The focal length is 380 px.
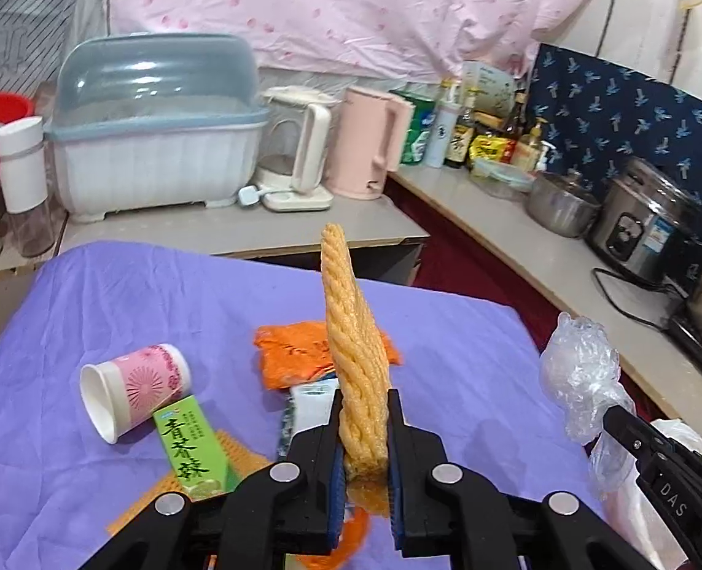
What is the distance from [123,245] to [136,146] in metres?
0.166

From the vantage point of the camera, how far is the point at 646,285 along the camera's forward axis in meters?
0.696

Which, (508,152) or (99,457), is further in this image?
(508,152)

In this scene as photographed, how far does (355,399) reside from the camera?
0.334 feet

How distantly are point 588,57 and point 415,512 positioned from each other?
1.318 meters

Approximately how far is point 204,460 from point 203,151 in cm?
50.4

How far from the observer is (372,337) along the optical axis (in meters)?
0.130

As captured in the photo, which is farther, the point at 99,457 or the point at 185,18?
the point at 185,18

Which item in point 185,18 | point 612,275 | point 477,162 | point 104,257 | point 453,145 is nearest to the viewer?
point 104,257

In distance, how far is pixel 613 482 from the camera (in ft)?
0.586

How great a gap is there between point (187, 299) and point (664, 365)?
728 mm

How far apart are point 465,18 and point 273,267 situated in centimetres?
93.8

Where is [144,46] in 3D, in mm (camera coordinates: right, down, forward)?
(-351, -405, 473)

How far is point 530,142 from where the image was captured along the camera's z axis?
1.003 meters

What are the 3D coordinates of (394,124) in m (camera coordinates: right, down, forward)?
(0.086, -0.330, 0.722)

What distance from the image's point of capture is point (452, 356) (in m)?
0.436

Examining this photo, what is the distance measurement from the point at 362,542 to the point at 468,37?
1.209 metres

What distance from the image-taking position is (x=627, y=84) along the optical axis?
2.525ft

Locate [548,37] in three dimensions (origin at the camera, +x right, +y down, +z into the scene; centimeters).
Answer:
(66.8, -87.1, 97.2)

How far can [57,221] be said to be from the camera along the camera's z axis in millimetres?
513

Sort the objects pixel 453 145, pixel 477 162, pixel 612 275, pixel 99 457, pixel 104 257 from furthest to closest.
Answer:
1. pixel 453 145
2. pixel 477 162
3. pixel 612 275
4. pixel 104 257
5. pixel 99 457

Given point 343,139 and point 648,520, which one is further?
point 343,139

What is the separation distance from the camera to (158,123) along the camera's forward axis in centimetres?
48.7
